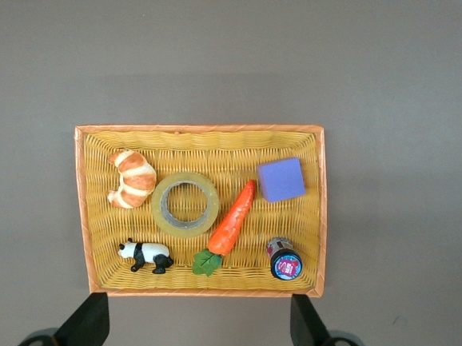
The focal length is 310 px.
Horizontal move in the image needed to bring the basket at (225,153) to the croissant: left.
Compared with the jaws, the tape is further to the left in the image.
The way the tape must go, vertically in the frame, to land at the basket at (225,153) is up.
